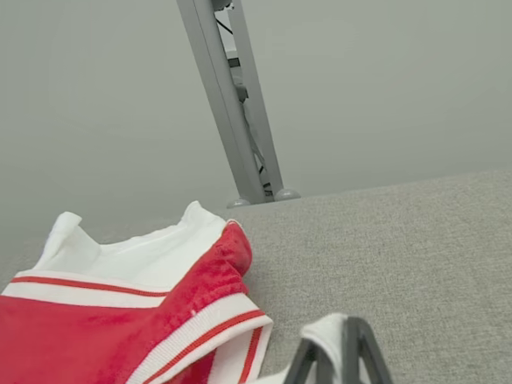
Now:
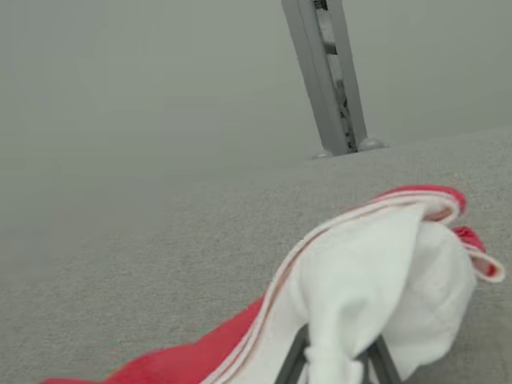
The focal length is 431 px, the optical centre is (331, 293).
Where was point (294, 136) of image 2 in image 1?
[210, 184]
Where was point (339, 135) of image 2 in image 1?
[255, 184]
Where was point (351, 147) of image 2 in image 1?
[269, 196]
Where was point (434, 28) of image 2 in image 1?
[343, 90]
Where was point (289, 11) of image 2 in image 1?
[203, 66]
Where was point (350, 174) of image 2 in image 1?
[244, 225]
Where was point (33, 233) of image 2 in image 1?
out of view
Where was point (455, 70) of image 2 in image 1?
[364, 129]
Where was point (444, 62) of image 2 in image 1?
[353, 122]
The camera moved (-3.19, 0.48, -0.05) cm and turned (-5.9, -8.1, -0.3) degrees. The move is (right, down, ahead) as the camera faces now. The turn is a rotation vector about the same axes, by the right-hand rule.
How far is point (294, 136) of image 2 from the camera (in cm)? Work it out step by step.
In image 1: (210, 184)
Lens distortion: small
Without the rotation = (210, 184) rotated by (5.9, 8.1, 0.3) degrees = (272, 139)
Disparity in x = 272 − 294 = -22 px
Pixels from centre = 272 − 331 = -59 px
Depth = (focal length × move right − pixels from centre × move ahead) / disparity = (431 × (-3.19) − (-59) × (-0.05)) / (-22) = (-1374.89 − 2.95) / (-22) = -1377.84 / (-22) = 62.6 cm
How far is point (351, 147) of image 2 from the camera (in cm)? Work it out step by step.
In image 1: (269, 196)
Lens distortion: small
Without the rotation = (269, 196) rotated by (5.9, 8.1, 0.3) degrees = (330, 149)
Disparity in x = 330 − 351 = -21 px
Pixels from centre = 330 − 331 = -1 px
Depth = (focal length × move right − pixels from centre × move ahead) / disparity = (431 × (-3.19) − (-1) × (-0.05)) / (-21) = (-1374.89 − 0.05) / (-21) = -1374.94 / (-21) = 65.5 cm
